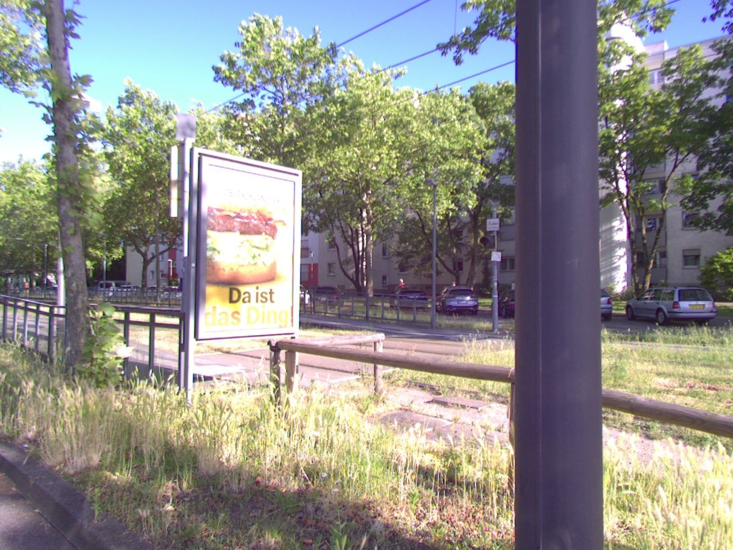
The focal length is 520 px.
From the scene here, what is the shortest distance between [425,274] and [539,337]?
37.8 m

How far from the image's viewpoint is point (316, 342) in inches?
204

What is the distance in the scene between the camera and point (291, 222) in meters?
6.20

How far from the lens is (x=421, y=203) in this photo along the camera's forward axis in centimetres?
3388

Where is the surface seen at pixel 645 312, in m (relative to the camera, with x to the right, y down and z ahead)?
(11.31, 1.49, 21.02)

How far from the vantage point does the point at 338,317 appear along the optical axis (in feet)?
63.5

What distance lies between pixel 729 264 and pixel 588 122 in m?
37.5

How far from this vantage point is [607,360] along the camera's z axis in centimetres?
943

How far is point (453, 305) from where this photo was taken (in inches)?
1018

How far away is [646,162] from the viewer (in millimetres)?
28093

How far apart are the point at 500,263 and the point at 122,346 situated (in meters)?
43.8

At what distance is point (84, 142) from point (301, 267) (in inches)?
106

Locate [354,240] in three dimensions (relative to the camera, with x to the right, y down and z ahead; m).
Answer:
(-1.12, -3.01, 46.62)

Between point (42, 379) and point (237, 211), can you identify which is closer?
point (237, 211)

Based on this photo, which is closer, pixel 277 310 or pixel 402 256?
pixel 277 310

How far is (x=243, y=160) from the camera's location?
573cm

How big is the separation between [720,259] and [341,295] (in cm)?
2737

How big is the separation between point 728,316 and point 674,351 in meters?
16.3

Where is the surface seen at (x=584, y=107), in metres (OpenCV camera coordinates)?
(0.81, -0.60, 1.92)

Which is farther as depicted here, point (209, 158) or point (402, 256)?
point (402, 256)

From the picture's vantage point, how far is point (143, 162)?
30.7 metres

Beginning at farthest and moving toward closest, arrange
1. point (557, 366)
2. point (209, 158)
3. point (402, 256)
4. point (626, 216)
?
point (402, 256) > point (626, 216) > point (557, 366) > point (209, 158)

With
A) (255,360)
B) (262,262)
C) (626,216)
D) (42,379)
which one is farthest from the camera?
(626,216)
